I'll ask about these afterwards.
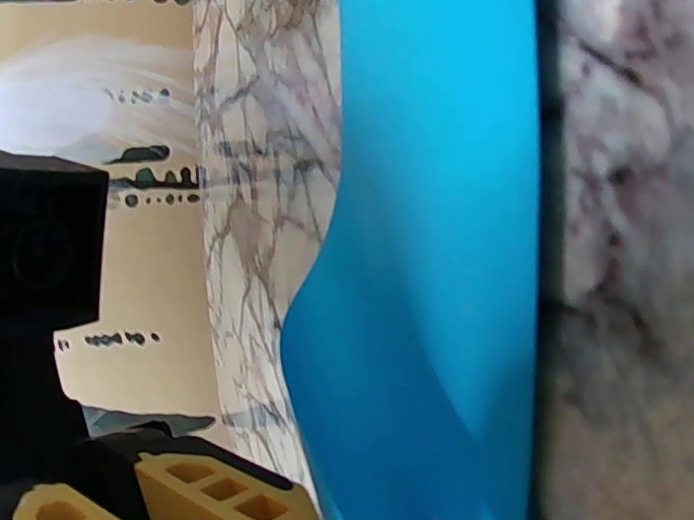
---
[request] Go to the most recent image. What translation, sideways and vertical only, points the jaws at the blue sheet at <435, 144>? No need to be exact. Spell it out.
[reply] right zero centimetres, up three centimetres
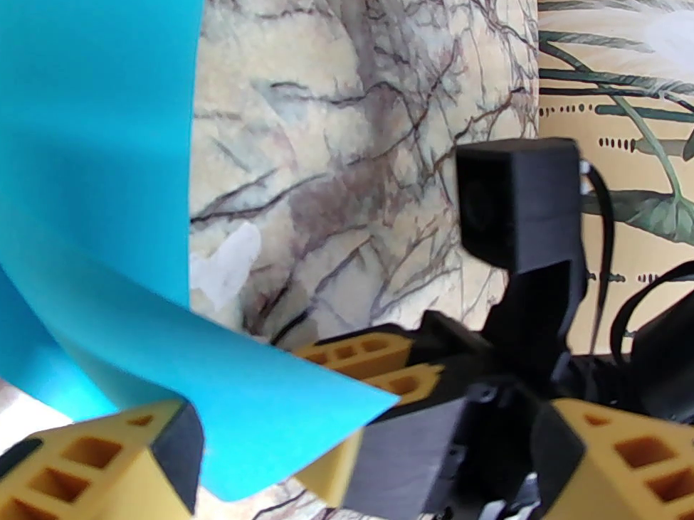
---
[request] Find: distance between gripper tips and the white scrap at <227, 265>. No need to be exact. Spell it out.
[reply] eight centimetres
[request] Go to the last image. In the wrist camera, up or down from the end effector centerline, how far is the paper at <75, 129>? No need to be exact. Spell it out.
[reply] up five centimetres
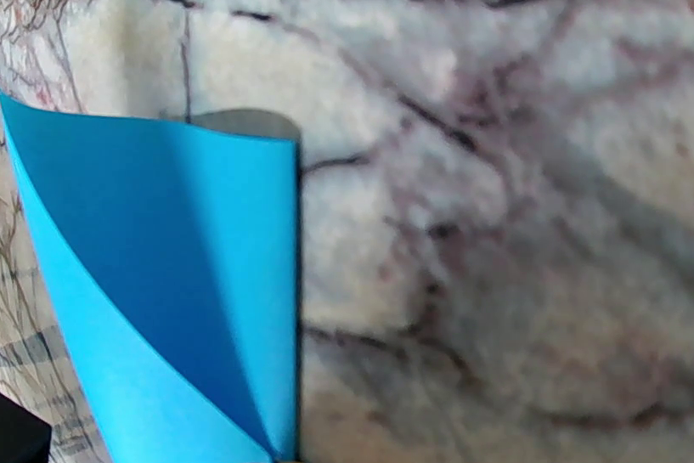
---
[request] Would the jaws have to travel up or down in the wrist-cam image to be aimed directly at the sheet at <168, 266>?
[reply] up
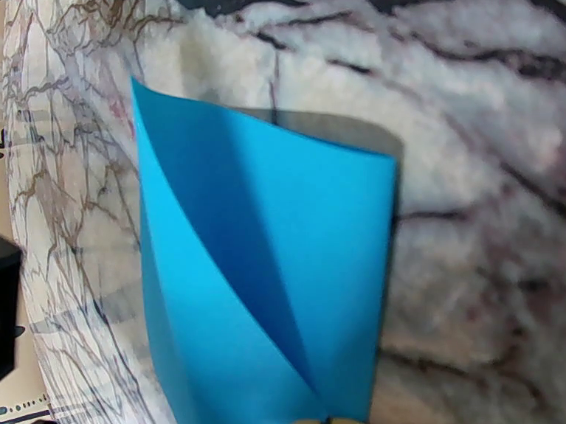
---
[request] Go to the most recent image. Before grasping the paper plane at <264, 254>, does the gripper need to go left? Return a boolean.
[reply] true
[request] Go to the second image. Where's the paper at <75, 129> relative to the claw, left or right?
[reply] left
